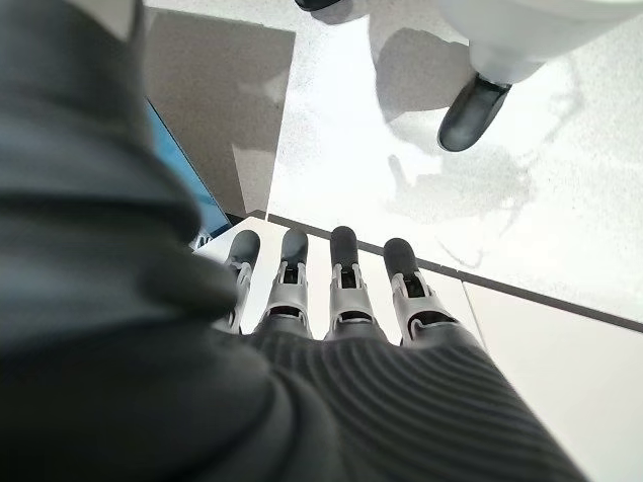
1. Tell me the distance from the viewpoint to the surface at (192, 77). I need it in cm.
60.6 cm.
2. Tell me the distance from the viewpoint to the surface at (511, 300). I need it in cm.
56.2 cm.
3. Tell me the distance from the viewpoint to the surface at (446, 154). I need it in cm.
55.1 cm.
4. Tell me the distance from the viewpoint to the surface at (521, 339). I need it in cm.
45.2 cm.
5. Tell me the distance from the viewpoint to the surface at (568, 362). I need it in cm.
42.8 cm.
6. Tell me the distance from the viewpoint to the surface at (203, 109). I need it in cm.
62.8 cm.
